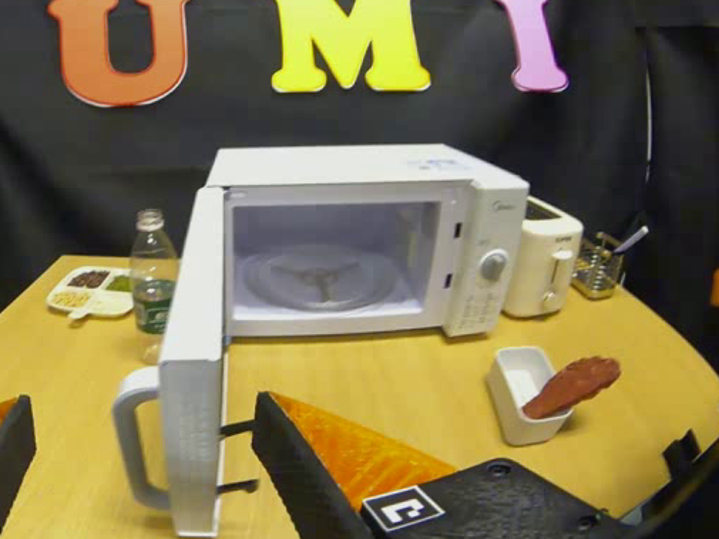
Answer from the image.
<question>Which is farther out, the spot at pixel column 466, row 408 or the spot at pixel column 59, row 20?</question>
<answer>the spot at pixel column 59, row 20</answer>
<question>Where in the image can you see the snack tray? If it isn't there, say "n/a".</question>
<answer>column 90, row 289</answer>
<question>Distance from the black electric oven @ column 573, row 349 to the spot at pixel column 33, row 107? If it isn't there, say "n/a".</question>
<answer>n/a</answer>
